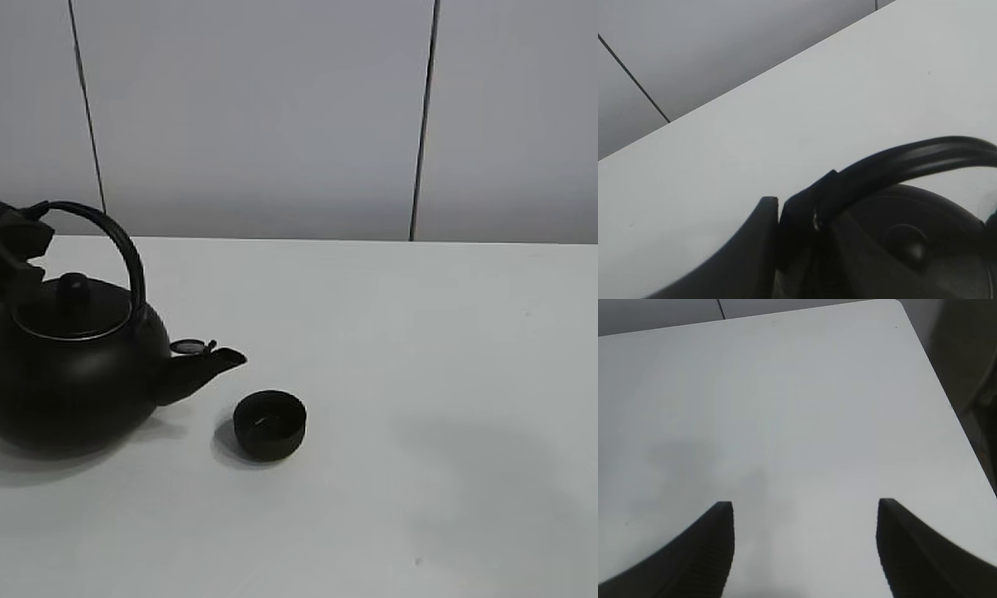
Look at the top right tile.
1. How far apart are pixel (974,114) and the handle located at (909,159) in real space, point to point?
26.4 centimeters
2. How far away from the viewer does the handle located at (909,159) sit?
8.6 centimeters
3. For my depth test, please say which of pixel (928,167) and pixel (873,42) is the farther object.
pixel (873,42)
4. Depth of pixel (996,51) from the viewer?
34.9 centimeters
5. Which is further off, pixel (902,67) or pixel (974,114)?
pixel (902,67)
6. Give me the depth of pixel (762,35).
45.5 centimeters
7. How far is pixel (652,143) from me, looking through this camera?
40.6 centimeters
